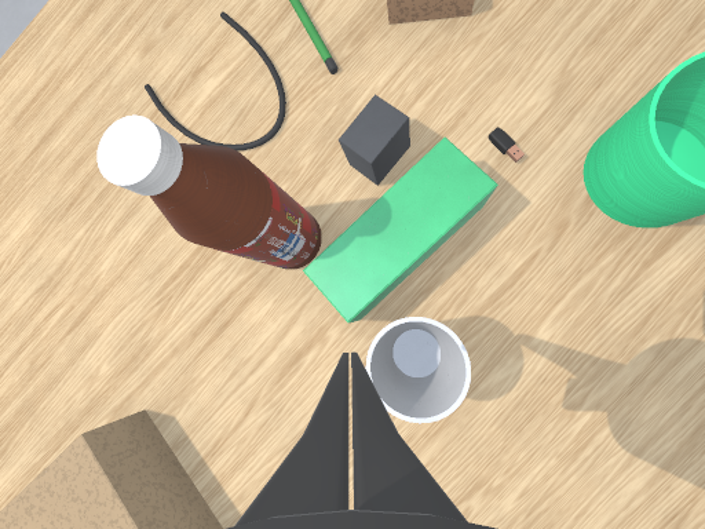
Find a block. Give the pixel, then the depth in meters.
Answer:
[401,230], 0.245 meters

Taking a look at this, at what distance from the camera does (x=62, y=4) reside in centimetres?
41.1

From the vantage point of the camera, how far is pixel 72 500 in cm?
25.9

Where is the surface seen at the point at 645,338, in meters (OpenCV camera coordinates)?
(0.224, 0.056, 0.260)

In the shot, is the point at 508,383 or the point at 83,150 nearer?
the point at 508,383

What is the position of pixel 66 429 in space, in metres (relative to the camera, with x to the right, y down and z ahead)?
(-0.286, 0.165, 0.341)

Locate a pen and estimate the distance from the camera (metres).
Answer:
(314,36), 0.333 metres

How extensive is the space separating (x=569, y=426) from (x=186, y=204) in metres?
0.307

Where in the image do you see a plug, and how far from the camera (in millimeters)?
[506, 143], 286 millimeters

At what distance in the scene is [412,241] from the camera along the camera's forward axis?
0.795 ft

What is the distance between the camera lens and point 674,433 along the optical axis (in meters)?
0.250

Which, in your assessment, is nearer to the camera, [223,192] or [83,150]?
[223,192]

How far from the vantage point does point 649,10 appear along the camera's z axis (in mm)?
288

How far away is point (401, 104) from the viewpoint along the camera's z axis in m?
0.318

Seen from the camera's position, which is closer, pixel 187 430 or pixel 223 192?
pixel 223 192

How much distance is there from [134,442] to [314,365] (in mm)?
167

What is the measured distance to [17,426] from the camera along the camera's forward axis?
352mm

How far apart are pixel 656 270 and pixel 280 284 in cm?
30.8

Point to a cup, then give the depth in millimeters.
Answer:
(419,369), 283 millimeters

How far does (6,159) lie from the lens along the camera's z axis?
398mm

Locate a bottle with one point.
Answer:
(209, 194)

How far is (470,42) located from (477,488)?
0.384 meters
